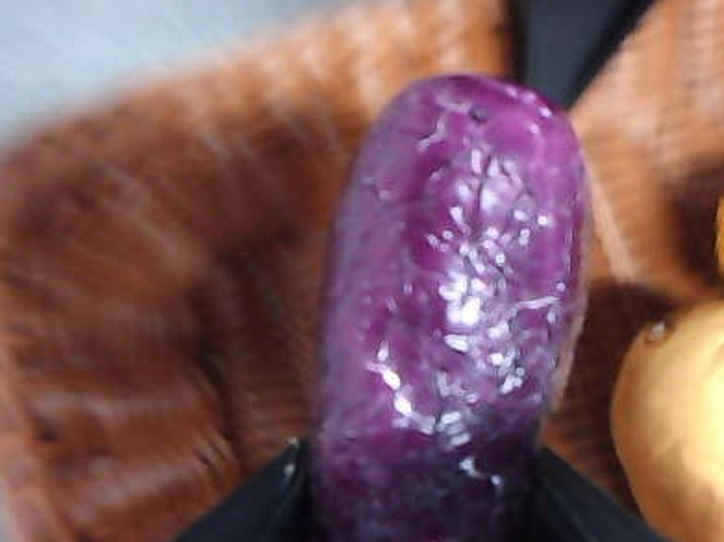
the eggplant at x=447, y=372 depth estimate (mm):
100
distance camera to point x=708, y=528 (mm):
173
lens-to-point x=591, y=474 distance (mm):
231
which farther point x=374, y=30 vs point x=419, y=363:
point x=374, y=30
